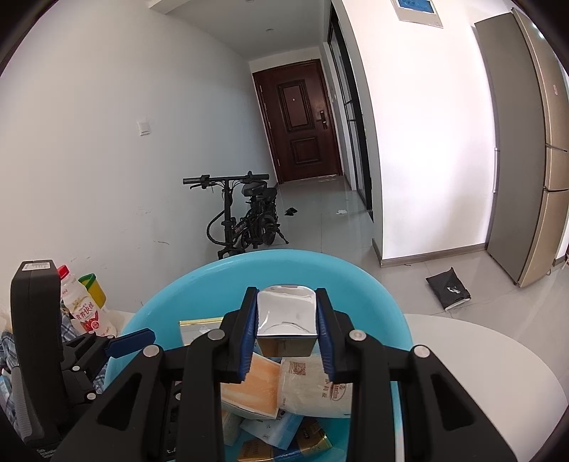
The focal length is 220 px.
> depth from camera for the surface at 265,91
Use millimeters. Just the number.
3200
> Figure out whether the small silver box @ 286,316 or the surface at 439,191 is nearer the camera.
small silver box @ 286,316
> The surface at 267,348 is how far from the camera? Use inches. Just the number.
3.9
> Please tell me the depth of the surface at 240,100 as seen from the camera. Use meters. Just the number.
2.486
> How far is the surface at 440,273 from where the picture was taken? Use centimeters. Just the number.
121.5
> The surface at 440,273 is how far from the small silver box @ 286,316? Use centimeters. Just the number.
157.0
